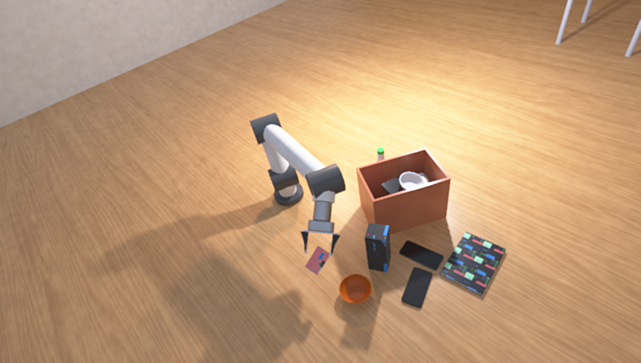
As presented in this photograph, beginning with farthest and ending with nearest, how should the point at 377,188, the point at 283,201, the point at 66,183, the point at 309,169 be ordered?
the point at 66,183 → the point at 283,201 → the point at 377,188 → the point at 309,169

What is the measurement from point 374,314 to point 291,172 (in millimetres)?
680

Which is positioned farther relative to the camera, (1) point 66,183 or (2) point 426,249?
(1) point 66,183

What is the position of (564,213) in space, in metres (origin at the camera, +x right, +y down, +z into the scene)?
(0.938, 0.124, 1.361)

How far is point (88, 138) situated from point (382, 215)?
7.083 feet

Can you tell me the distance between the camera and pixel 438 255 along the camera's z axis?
131.2 cm

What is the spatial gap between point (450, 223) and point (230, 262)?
904mm

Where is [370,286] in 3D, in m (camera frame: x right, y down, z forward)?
(0.176, 0.366, 1.235)

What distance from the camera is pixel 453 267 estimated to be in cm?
126.1

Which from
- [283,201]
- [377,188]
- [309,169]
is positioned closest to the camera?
[309,169]

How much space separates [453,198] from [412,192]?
1.041 feet

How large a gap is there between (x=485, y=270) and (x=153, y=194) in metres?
1.60

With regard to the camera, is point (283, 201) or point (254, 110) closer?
point (283, 201)

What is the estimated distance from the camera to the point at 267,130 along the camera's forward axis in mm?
1439

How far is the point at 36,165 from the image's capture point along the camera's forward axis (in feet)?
7.44

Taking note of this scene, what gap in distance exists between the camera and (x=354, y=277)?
4.211 feet

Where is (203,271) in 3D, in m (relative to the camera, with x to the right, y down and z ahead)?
(-0.477, 0.369, 1.444)

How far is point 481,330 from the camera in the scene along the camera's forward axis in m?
1.10

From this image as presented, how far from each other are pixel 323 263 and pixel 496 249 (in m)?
0.63

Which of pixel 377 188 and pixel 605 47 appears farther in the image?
pixel 605 47

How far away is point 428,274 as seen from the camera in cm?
126.1

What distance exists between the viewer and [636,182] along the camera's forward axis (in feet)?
4.63

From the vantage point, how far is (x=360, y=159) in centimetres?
178.7
